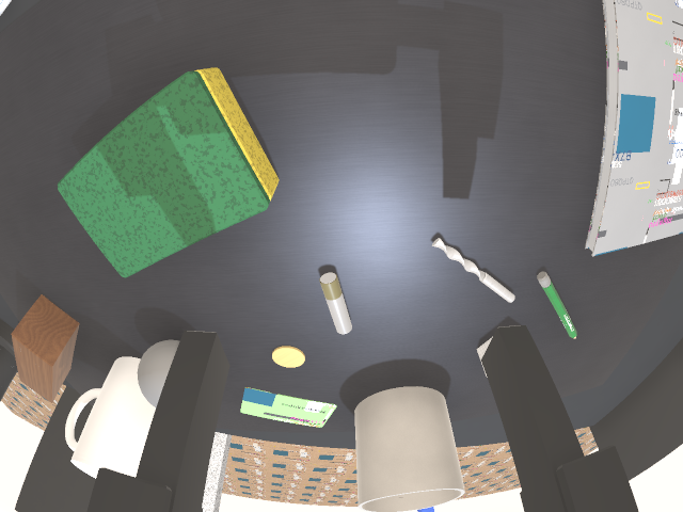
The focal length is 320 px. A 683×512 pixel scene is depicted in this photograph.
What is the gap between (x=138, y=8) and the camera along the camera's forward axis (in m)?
0.100

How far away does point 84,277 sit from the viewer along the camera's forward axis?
192 mm

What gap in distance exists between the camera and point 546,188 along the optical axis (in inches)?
6.18

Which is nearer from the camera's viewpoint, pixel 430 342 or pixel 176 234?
pixel 176 234

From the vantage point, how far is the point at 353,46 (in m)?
0.120

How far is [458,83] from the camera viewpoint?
128mm

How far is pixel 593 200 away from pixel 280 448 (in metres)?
2.528

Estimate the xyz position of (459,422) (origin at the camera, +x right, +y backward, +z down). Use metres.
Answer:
(0.135, -0.320, 0.191)

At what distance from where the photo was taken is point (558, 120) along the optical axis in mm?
134

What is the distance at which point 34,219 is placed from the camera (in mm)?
161

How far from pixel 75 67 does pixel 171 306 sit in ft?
0.552

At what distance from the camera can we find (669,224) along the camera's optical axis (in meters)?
0.156

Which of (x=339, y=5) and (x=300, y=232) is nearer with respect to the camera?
(x=339, y=5)

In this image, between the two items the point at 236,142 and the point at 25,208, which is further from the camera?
the point at 25,208

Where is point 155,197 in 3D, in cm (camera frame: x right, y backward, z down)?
(-8.3, -12.6, -2.6)

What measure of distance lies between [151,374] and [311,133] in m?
0.183

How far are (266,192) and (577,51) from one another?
0.569 ft
